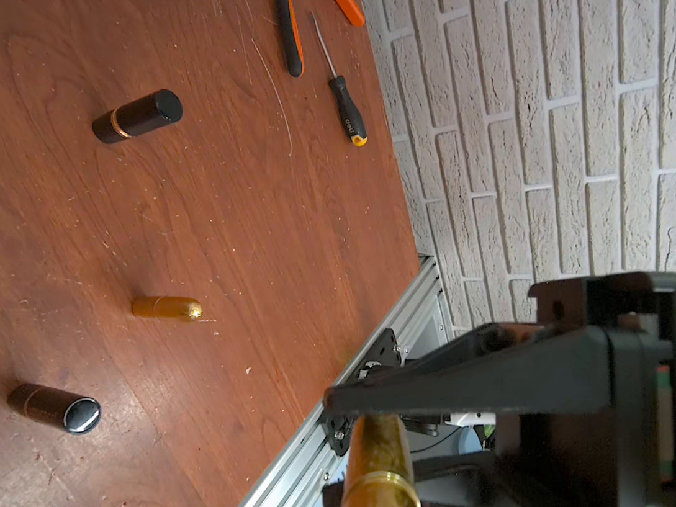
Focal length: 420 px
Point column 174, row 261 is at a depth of 38.6 cm.
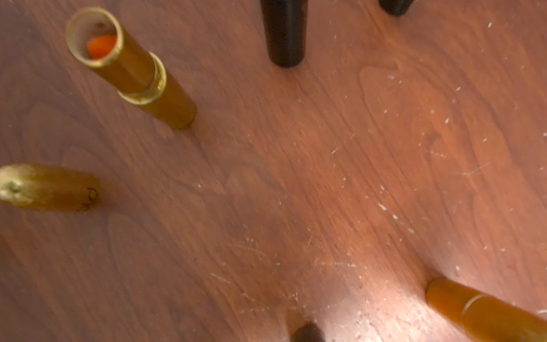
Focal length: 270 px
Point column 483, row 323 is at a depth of 8.7 cm.
